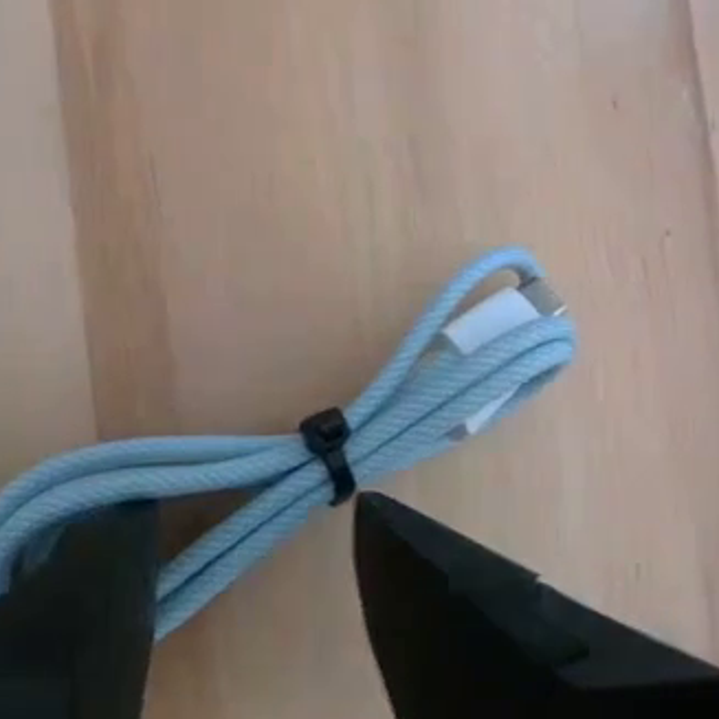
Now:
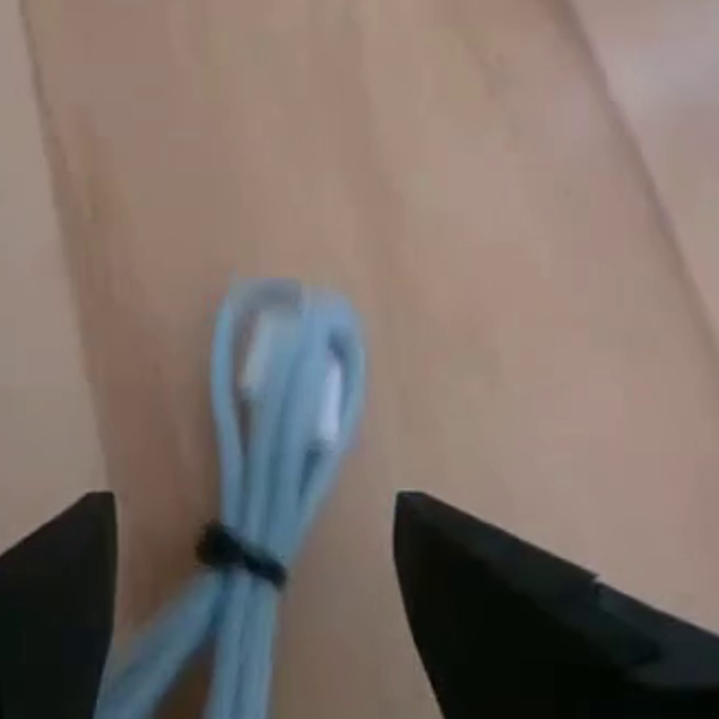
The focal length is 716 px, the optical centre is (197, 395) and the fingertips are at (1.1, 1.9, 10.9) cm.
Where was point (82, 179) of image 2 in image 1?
[90, 39]
